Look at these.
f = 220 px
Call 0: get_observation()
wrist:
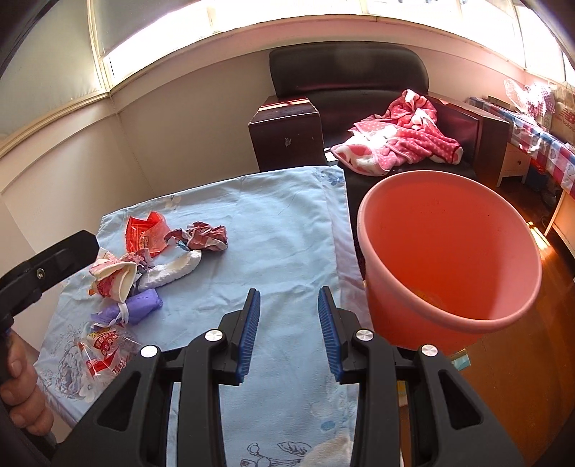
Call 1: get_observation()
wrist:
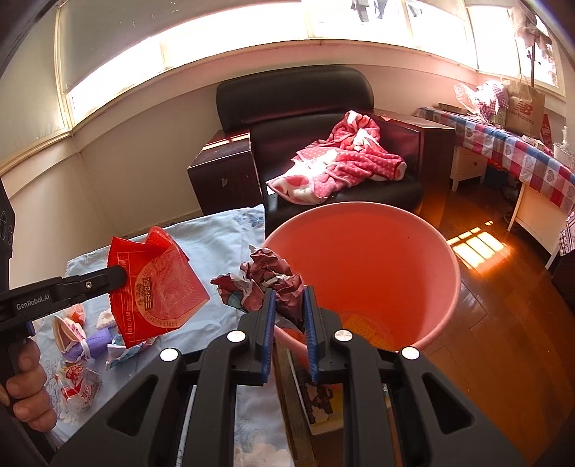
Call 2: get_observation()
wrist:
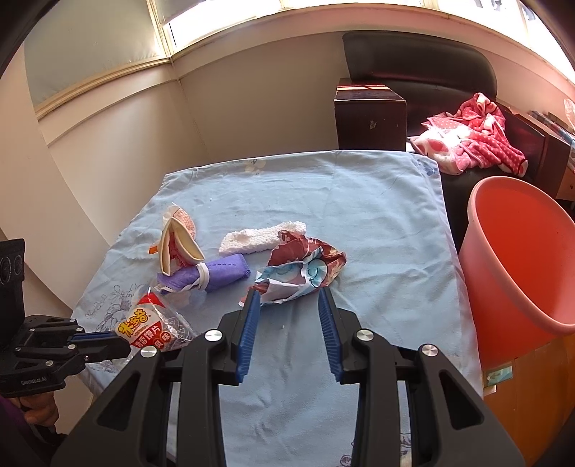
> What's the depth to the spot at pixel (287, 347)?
162mm
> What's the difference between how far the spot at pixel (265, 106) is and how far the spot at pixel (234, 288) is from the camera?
919mm
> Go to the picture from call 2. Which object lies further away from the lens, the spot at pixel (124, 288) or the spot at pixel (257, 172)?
The spot at pixel (257, 172)
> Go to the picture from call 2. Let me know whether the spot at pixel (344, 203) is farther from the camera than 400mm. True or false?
False
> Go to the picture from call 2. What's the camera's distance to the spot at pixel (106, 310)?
225mm
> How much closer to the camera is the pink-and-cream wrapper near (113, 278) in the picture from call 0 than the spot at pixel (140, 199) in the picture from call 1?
1021mm
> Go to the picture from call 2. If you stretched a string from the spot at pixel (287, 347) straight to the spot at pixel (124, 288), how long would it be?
254mm
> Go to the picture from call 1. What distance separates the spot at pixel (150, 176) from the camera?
1149mm
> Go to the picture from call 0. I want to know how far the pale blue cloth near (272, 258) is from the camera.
248mm
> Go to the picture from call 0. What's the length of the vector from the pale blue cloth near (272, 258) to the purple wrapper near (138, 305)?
167mm
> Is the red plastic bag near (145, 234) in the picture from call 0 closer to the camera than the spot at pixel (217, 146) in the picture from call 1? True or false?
True
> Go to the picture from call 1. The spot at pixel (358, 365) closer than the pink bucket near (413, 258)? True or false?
True
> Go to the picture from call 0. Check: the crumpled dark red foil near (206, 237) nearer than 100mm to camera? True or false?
False
